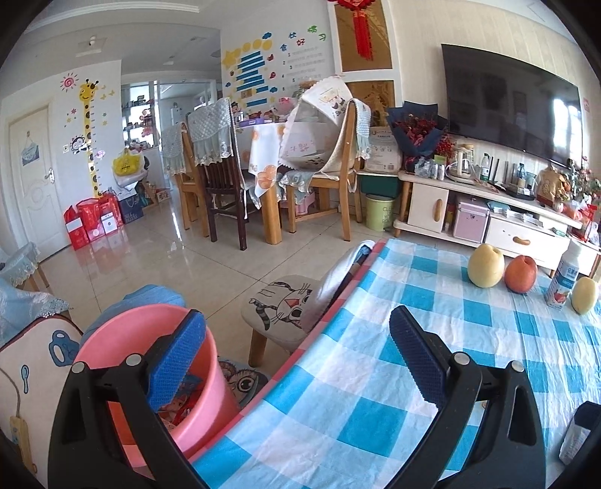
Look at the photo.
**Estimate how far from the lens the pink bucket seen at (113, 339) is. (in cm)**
23.0

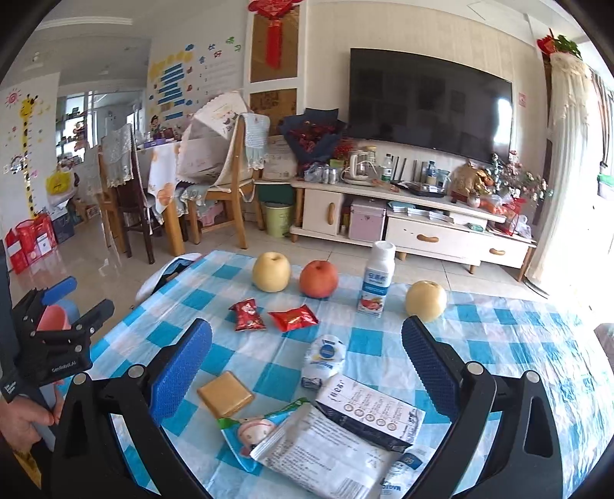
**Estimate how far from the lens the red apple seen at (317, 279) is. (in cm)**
43.9

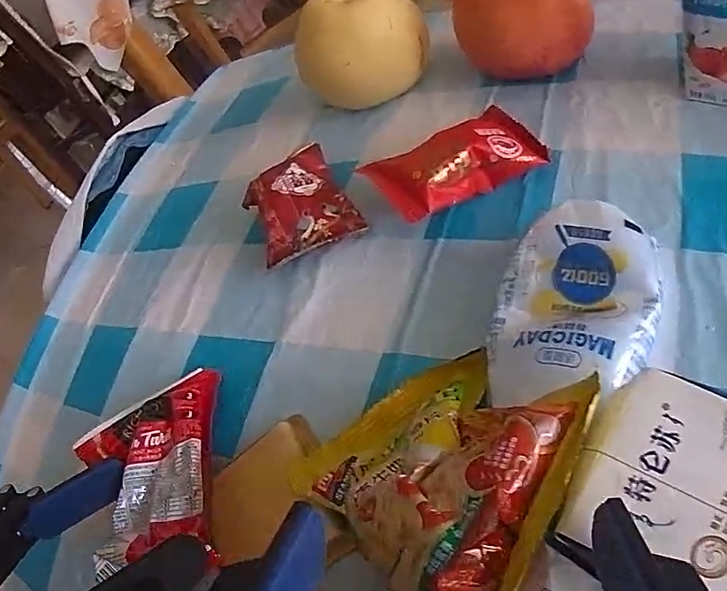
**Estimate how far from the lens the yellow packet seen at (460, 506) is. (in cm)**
12.4

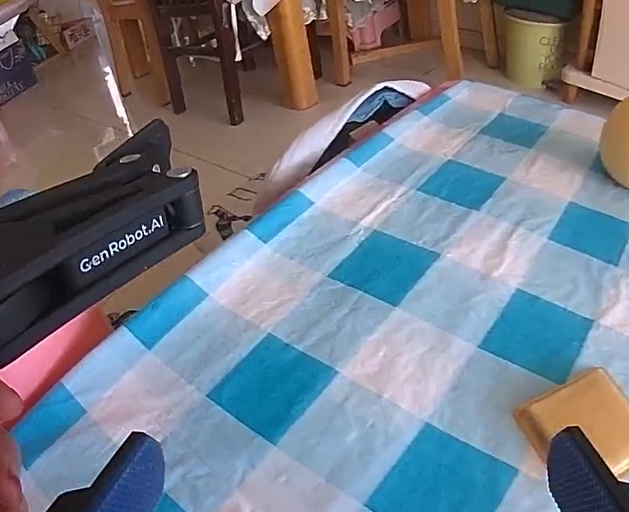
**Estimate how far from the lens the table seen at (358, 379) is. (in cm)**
27.2

